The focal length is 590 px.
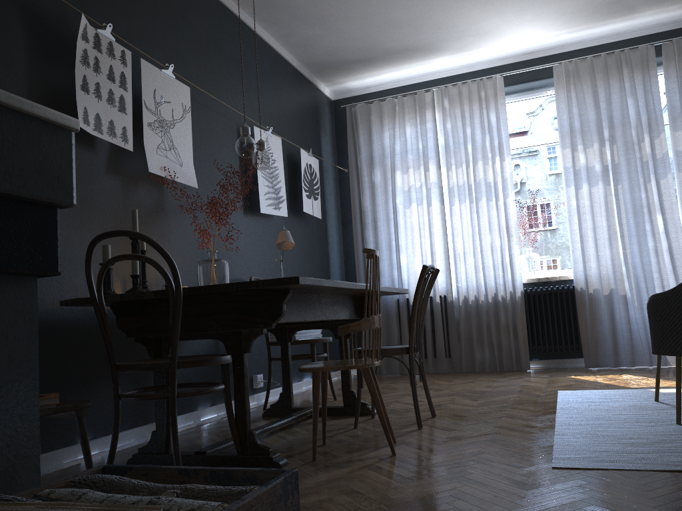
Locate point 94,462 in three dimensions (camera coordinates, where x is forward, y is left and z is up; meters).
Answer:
(2.63, 1.10, -0.88)

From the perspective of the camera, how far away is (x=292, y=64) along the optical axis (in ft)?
17.9

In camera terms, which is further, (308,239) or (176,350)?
(308,239)

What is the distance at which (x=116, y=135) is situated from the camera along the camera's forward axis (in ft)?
9.85

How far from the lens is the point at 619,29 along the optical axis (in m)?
5.31

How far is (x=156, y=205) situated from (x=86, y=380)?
1.09m

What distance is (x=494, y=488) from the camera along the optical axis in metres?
1.85

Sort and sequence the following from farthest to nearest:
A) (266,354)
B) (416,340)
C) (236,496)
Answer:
(266,354), (416,340), (236,496)

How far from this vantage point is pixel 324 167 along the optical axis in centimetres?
599

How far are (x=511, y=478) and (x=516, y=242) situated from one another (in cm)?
379

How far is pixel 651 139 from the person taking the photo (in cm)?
506

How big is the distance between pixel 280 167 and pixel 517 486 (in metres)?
3.46

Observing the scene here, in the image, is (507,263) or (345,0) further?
(507,263)

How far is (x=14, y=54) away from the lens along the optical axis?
258 centimetres

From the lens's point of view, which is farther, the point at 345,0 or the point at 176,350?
the point at 345,0

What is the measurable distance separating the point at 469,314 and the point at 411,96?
2.24 m

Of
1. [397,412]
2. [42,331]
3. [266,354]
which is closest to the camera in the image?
[42,331]

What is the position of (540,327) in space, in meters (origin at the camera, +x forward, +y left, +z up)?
(5.34, -1.80, -0.56)

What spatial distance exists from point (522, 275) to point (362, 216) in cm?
166

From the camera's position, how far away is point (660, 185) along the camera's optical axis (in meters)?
5.01

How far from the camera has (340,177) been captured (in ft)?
20.7

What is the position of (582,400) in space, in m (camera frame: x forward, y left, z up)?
(3.41, -1.40, -0.79)

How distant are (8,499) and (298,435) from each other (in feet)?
7.44
